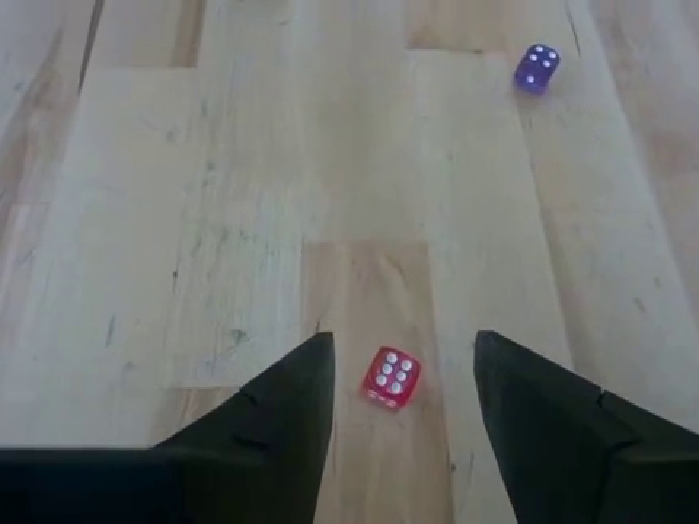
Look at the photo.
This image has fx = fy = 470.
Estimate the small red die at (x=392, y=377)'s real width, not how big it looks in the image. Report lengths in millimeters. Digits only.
14
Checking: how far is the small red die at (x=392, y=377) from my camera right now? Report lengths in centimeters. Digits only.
13
